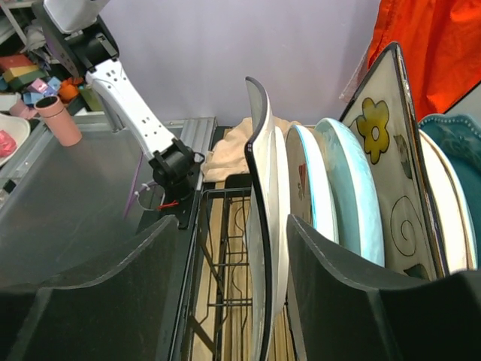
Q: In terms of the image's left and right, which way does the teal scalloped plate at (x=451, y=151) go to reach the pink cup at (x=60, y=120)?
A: left
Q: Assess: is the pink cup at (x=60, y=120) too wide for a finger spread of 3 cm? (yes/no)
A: yes
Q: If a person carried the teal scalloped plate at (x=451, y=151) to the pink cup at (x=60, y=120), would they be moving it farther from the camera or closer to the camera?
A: farther
